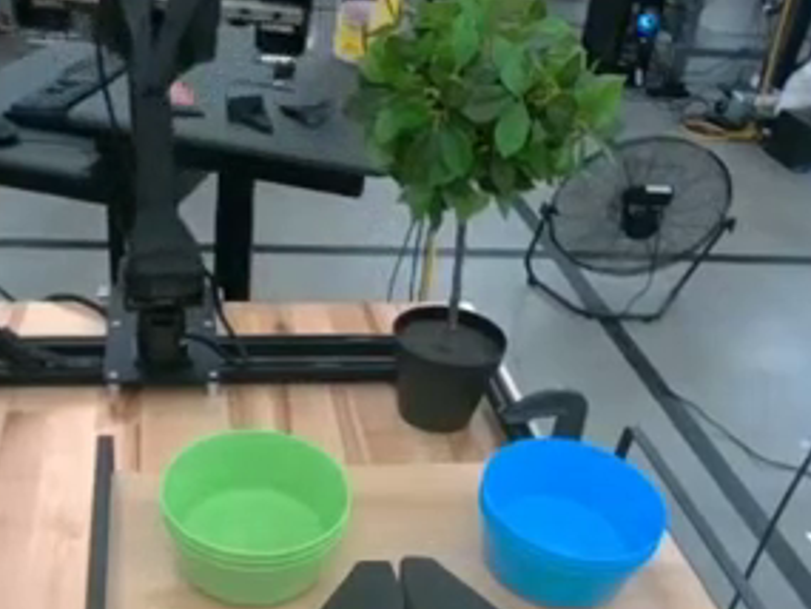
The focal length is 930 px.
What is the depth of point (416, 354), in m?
0.935
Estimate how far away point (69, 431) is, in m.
0.924
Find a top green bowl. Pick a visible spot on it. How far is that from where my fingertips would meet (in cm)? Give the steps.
Where the fingertips would meet: at (400, 597), depth ≈ 10.9 cm
Top green bowl: at (251, 482), depth ≈ 63.0 cm
Forward = object depth - fingertip depth = 63.0 - 10.9 = 52.1 cm
Right of the fingertips ≈ -5.1 cm
Down from the fingertips ≈ 1.0 cm
Straight-line distance = √(forward² + right² + down²) = √(52.1² + (-5.1)² + 1.0²) = 52.4 cm
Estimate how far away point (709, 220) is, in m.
2.774
